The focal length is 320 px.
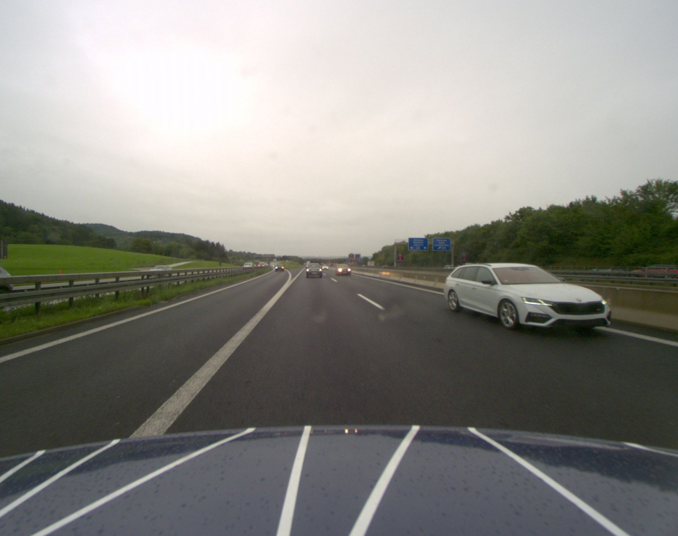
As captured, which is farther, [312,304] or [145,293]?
[145,293]

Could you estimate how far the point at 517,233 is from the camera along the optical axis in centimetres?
7666

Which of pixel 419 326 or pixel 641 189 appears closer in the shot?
pixel 419 326

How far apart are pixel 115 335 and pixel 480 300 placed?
918cm

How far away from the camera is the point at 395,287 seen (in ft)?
69.2

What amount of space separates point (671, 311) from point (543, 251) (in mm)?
63822

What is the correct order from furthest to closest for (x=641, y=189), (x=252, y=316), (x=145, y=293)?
(x=641, y=189)
(x=145, y=293)
(x=252, y=316)

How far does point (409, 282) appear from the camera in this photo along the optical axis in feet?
77.9

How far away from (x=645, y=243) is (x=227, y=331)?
5903 cm

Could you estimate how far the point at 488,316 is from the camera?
27.3 feet

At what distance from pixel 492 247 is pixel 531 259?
14.6m

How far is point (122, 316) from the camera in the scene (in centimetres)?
1049

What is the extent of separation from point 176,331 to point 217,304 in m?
5.44

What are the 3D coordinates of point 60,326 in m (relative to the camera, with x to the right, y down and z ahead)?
(-7.45, 1.57, 7.82)

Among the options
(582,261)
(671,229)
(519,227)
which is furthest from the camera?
(519,227)

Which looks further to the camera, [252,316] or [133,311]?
[133,311]

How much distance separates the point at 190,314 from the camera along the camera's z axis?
10588mm

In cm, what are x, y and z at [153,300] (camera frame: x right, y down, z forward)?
(-838, 143, 1351)

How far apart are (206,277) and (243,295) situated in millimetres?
8462

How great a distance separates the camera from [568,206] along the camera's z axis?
6672 centimetres

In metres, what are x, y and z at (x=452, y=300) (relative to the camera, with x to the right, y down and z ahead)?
(3.35, 0.96, 10.04)

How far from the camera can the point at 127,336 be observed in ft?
24.1

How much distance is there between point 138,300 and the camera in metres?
13.9
